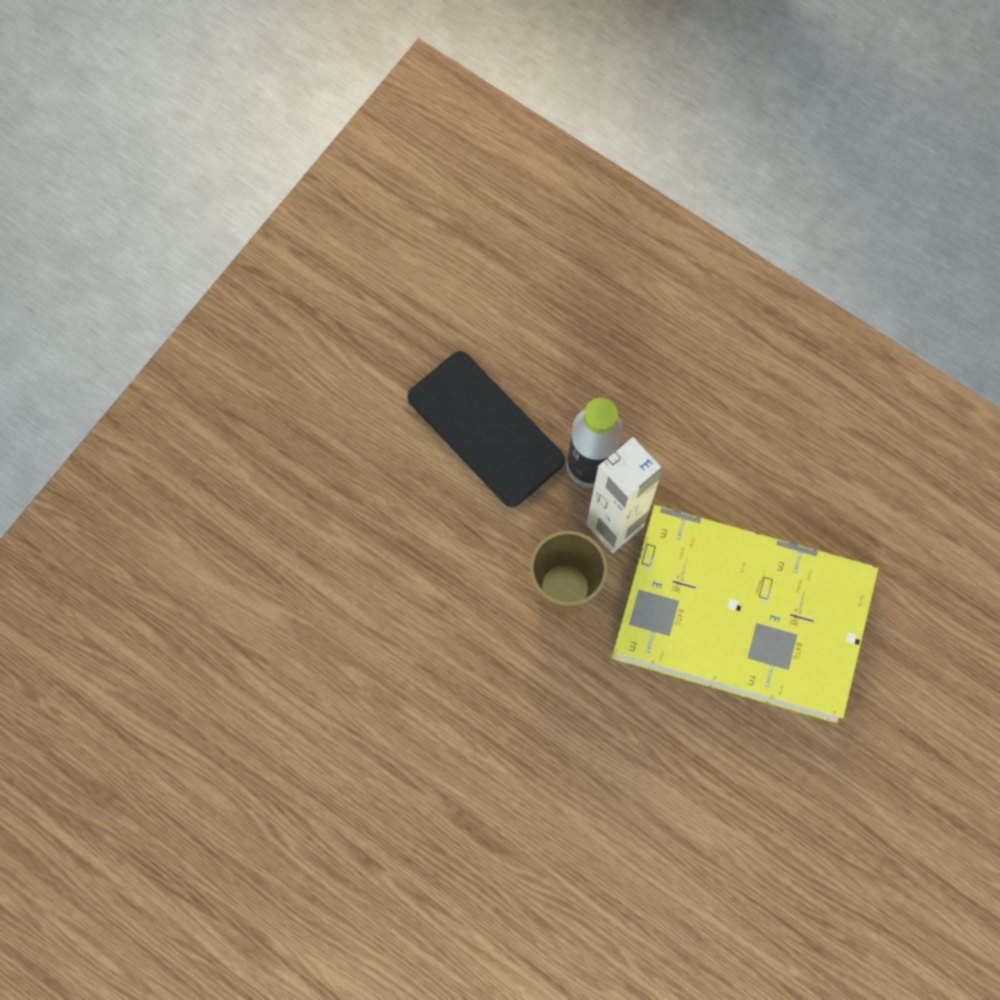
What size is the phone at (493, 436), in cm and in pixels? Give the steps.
True span ≈ 16.0 cm
Edges: (432, 371), (540, 486)
Apparent span = √((540 - 432)² + (486 - 371)²) = 158 px
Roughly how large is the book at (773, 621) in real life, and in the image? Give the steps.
True span ≈ 22.0 cm
Edges: (633, 582), (859, 645)
Apparent span = √((859 - 633)² + (645 - 582)²) = 235 px
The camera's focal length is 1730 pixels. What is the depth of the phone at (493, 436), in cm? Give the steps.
Distance from the camera = focal length × true span / apparent span = 1730 × 16.0 / 158 = 175.2 cm
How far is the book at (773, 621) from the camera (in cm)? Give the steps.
Distance from the camera = focal length × true span / apparent span = 1730 × 22.0 / 235 = 162.0 cm
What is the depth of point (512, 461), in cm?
169.6
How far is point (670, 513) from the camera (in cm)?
166.2
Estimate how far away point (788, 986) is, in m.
1.561
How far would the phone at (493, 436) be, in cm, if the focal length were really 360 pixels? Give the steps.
Distance from the camera = focal length × true span / apparent span = 360 × 16.0 / 158 = 36.5 cm
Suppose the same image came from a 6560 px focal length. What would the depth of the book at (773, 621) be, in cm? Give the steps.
Distance from the camera = focal length × true span / apparent span = 6560 × 22.0 / 235 = 614.1 cm
